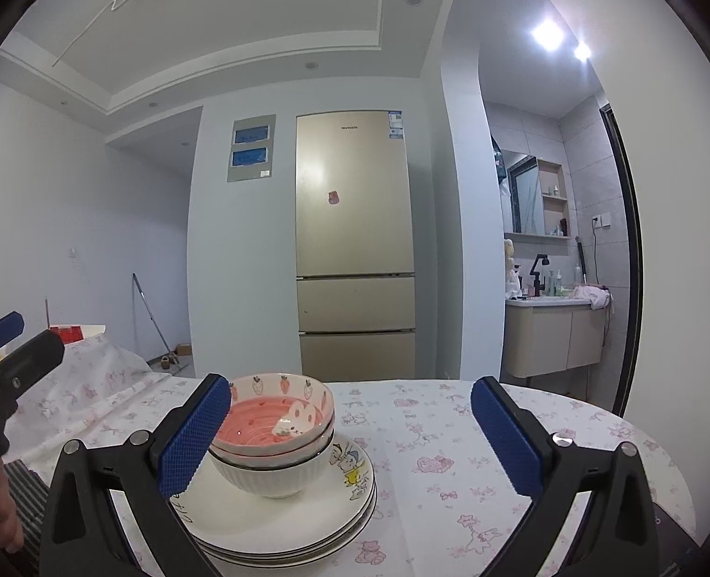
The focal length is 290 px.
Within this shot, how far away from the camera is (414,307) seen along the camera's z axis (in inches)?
48.90

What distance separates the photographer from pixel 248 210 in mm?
1736

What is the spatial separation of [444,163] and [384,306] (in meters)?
0.905

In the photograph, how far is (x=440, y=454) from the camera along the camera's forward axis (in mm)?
317

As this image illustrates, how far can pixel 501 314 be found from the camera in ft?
4.270

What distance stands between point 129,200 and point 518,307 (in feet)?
11.597

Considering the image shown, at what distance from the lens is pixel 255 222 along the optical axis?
1739 mm

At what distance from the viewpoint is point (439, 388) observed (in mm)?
549

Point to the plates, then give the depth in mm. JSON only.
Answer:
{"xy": [294, 517], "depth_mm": 196}

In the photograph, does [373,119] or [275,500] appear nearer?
[275,500]

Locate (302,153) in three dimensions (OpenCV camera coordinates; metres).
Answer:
(-0.241, -0.637, 1.220)

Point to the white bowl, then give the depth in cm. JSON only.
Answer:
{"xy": [270, 473], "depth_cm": 17.3}

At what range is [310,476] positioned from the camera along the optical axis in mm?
193

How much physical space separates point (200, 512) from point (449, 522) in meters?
0.234

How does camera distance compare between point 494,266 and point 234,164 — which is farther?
point 234,164

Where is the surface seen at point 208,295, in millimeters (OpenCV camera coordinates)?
(-994, 46, 1760)

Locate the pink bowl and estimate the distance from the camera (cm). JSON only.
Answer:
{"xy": [275, 413], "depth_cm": 27.6}

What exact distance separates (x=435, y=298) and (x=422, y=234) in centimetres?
41.4

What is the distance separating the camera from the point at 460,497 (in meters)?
0.227

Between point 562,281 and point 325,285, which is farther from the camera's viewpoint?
point 562,281
